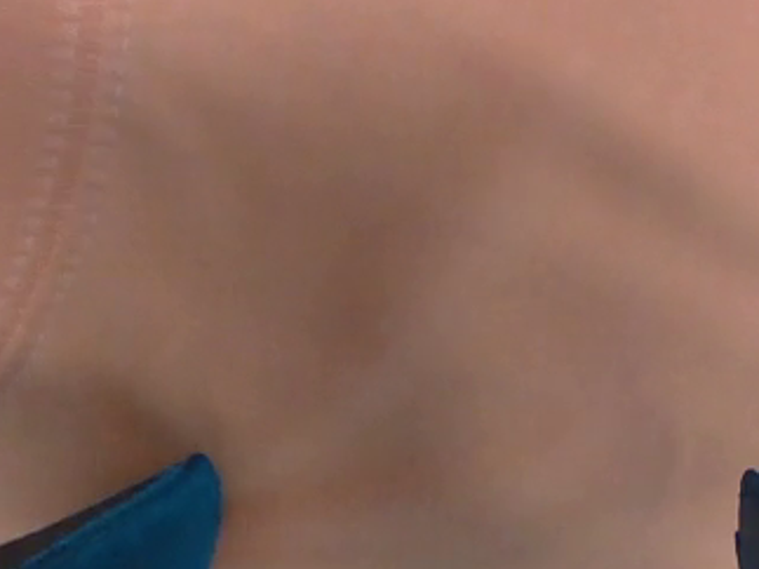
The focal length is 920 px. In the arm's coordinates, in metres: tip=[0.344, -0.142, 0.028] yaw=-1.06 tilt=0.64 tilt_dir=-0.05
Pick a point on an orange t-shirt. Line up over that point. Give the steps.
Orange t-shirt: pixel (496, 177)
Going straight down, the gripper lands at: (437, 443)
Offset right in the picture ~ 0.010 m
Offset up in the picture ~ 0.047 m
Picture right, in the arm's axes = (cos(yaw), sin(yaw)) = (cos(-1.06), sin(-1.06)) = (0.489, -0.872)
Picture up, in the arm's axes = (-sin(yaw), cos(yaw)) = (0.872, 0.489)
Move = offset right * picture right + offset up * picture up = 0.010 * (0.489, -0.872) + 0.047 * (0.872, 0.489) = (0.046, 0.014) m
New position = tip + move = (0.344, -0.142) + (0.046, 0.014) = (0.390, -0.128) m
Length of the move = sqrt(0.046**2 + 0.014**2) = 0.048 m
Already lined up (within 0.02 m)? 0.048 >= 0.02, so no
